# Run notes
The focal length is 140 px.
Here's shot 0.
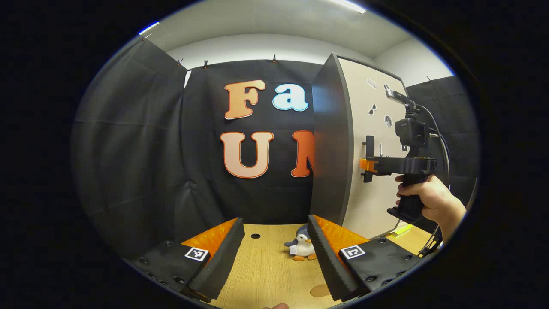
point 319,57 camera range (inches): 33
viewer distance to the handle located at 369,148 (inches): 13
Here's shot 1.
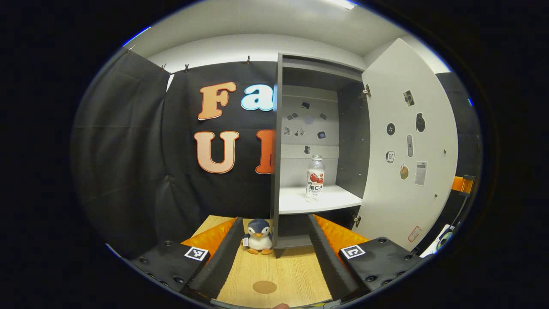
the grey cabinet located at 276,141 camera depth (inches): 16
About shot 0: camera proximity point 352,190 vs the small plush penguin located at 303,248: point 352,190
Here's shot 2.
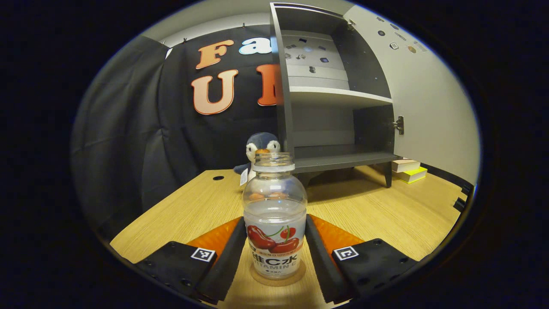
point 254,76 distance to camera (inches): 27
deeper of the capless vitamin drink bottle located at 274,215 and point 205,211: point 205,211
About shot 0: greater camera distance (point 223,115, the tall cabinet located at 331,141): point 223,115
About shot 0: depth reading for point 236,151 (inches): 32
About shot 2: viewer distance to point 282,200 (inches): 4
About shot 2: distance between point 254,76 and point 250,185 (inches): 31
